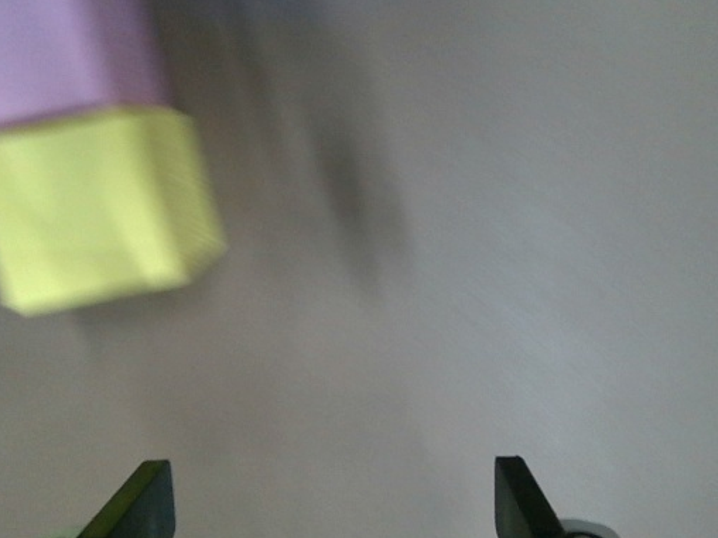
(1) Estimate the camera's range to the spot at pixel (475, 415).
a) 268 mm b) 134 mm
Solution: a
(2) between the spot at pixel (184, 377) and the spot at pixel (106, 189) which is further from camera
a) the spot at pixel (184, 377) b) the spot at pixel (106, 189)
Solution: a
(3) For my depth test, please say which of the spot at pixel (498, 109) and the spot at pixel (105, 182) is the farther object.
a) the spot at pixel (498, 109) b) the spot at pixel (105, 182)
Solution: a
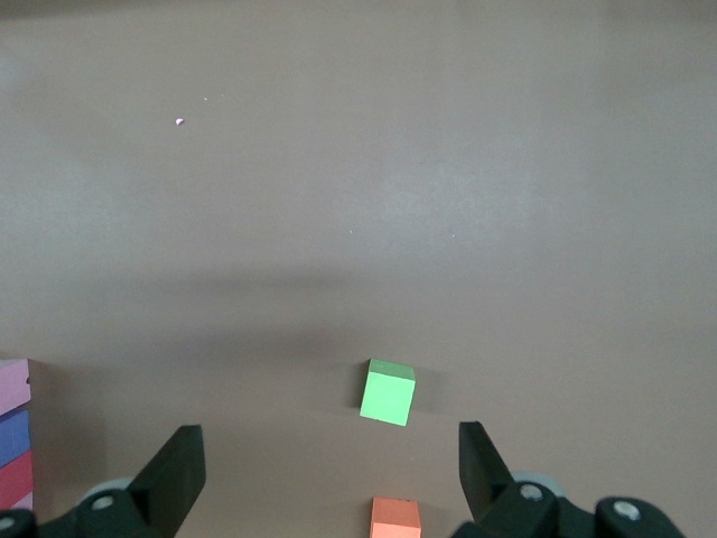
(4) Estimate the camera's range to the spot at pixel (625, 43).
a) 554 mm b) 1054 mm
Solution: a
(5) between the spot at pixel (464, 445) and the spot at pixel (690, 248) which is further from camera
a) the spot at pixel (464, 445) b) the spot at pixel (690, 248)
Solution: b
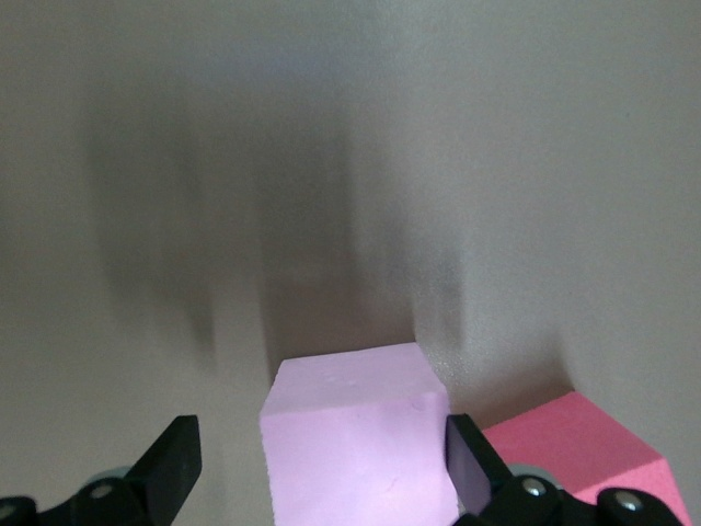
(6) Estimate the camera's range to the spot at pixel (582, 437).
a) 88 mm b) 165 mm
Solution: b
